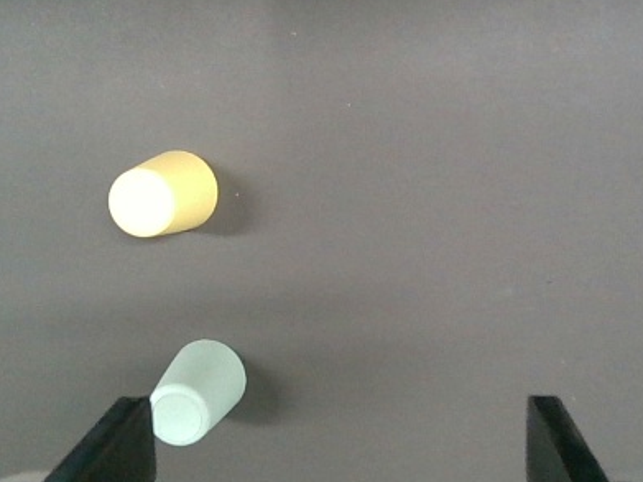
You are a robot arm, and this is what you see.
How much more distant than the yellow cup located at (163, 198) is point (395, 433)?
105 mm.
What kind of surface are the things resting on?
They are on a plain, flat grey surface.
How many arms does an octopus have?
An octopus has eight arms.
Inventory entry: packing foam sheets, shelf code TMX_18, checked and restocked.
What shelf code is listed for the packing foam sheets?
TMX_18
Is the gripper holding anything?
No, its jaws are wide apart with nothing gripped between them.
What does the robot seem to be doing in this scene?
It seems to be getting ready to pick up or move one of the two cup-like objects.
